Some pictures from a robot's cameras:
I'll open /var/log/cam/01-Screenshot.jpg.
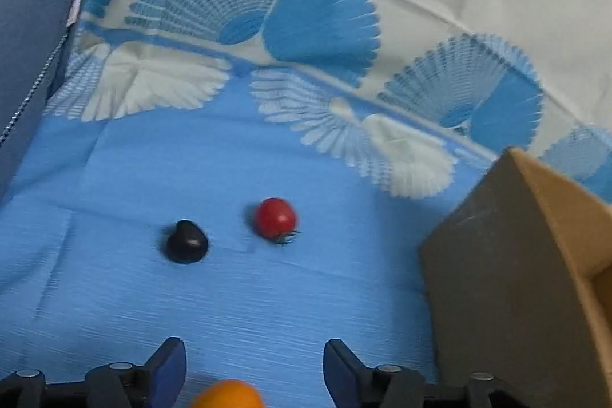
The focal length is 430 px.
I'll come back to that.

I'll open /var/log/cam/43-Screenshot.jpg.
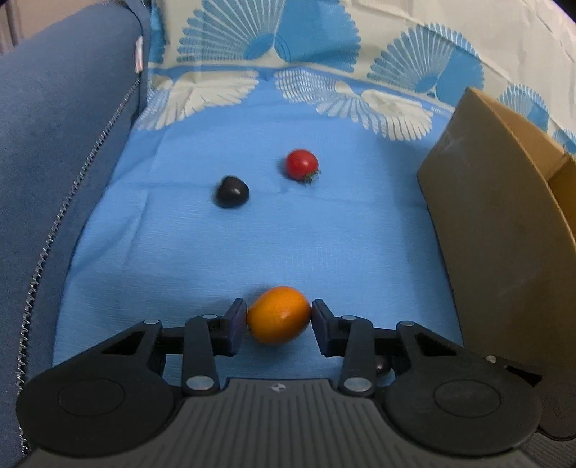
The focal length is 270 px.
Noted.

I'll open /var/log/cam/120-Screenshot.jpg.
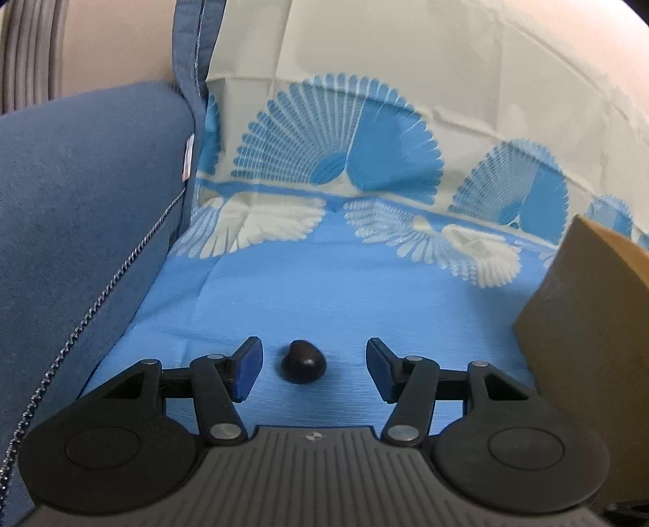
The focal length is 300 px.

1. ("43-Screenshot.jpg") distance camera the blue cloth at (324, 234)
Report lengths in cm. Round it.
Close to 23 centimeters.
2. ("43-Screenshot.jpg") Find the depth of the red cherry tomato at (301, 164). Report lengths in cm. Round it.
Roughly 25 centimeters.
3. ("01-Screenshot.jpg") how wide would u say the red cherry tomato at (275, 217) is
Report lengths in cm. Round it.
Around 3 centimeters across.
